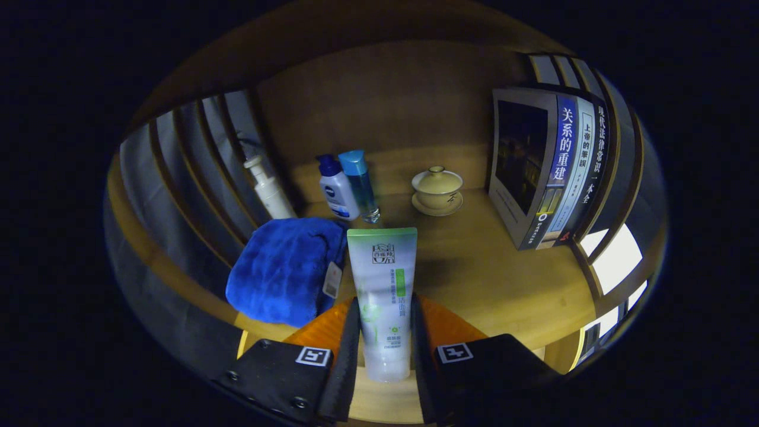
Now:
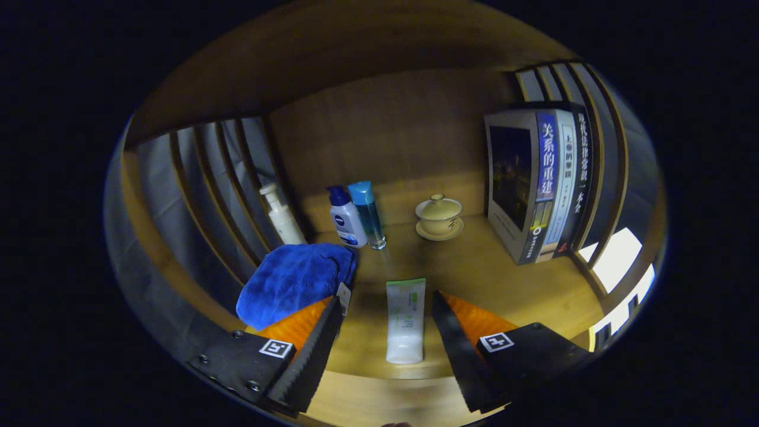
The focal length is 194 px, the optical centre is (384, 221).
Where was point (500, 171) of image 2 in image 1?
[506, 148]
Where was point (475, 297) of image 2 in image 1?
[468, 282]
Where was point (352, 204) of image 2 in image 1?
[343, 174]
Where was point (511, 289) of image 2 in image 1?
[509, 275]
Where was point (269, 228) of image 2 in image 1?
[255, 202]
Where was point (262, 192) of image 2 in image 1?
[247, 165]
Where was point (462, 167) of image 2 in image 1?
[464, 139]
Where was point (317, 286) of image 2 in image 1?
[305, 268]
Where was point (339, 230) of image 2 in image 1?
[330, 201]
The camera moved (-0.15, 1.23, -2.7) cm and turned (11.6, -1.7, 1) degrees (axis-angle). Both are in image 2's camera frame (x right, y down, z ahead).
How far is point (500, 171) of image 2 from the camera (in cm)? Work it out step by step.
In image 1: (506, 148)
Lens distortion: too large to triangulate
Depth ≈ 28.1 cm
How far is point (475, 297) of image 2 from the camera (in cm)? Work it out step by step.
In image 1: (468, 282)
Lens distortion: too large to triangulate
Depth ≈ 22.8 cm
